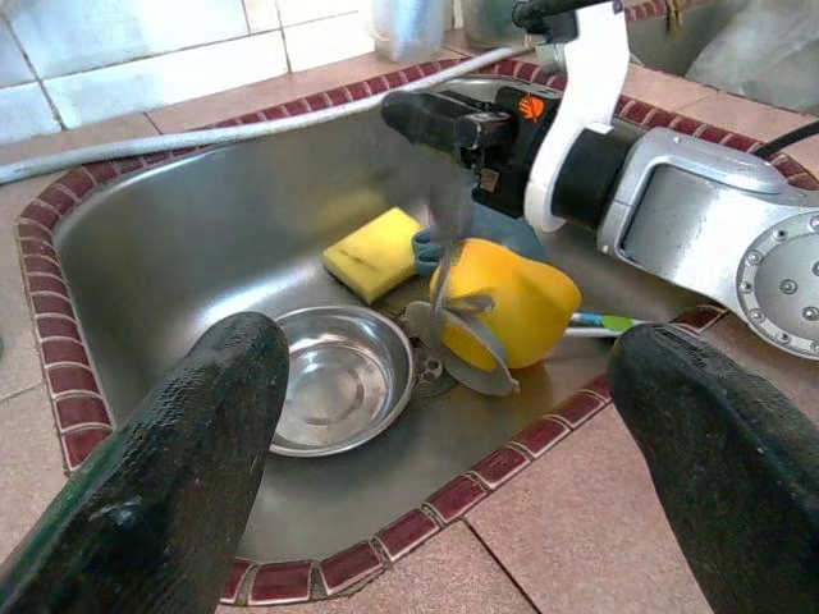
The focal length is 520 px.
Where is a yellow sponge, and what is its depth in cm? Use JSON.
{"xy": [375, 255], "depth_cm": 47.1}
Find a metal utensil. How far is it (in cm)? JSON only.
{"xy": [451, 335], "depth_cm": 37.5}
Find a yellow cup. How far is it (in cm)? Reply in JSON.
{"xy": [506, 301], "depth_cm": 33.9}
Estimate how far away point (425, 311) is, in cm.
37.7
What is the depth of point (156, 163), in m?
0.362
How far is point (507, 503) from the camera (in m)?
0.164
